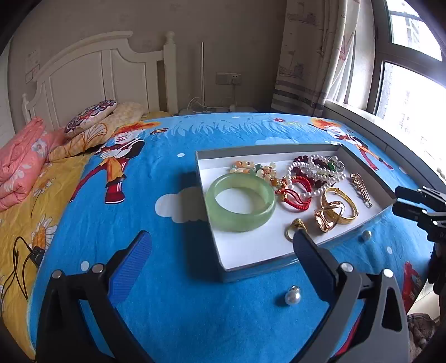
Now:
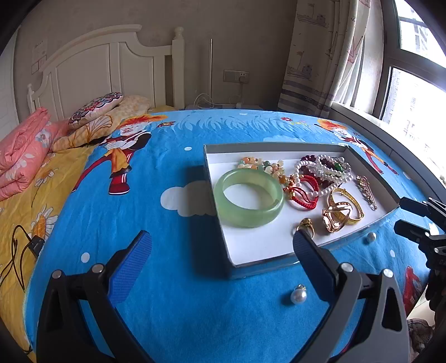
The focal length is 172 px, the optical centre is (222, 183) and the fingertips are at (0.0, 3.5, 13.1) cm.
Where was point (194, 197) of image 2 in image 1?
[188, 204]
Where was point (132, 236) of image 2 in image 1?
[130, 240]
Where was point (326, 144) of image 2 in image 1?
[319, 143]
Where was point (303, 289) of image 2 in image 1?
[297, 291]
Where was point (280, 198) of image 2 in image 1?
[271, 201]
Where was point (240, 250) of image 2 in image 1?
[232, 255]
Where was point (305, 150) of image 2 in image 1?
[298, 151]
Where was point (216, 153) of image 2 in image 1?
[208, 159]
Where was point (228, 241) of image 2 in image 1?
[219, 246]
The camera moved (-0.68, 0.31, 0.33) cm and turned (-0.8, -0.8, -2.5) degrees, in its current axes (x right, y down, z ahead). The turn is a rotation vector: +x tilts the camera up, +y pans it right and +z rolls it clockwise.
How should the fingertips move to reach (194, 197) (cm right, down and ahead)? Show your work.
In image 1: (188, 204)
Lens distortion: small
With the camera's turn undone = (188, 204) rotated by (0.8, 0.8, 2.5) degrees = (190, 200)
Shift in x = 190 − 194 = -4 px, too small to triangulate
Depth ≈ 19.8 cm
Right of the camera = (x − centre x) × depth ÷ focal length = (194 − 222) × 19.8 ÷ 172 = -3.2 cm
Down from the camera = (y − centre y) × depth ÷ focal length = (197 − 183) × 19.8 ÷ 172 = 1.6 cm
From the fingertips = (right, down, depth) − fingertips = (-3.2, 1.6, 19.8) − (0.0, 3.5, 13.1) = (-3.2, -1.9, 6.7) cm
Between the fingers? no
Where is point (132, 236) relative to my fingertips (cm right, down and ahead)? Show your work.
In image 1: (130, 240)
Lens distortion: too large to triangulate
Depth ≈ 15.1 cm
Right of the camera ≈ -9.1 cm
Down from the camera ≈ 5.3 cm
From the fingertips = (right, down, depth) − fingertips = (-9.1, 5.3, 15.1) − (0.0, 3.5, 13.1) = (-9.1, 1.8, 2.0) cm
Between the fingers? no
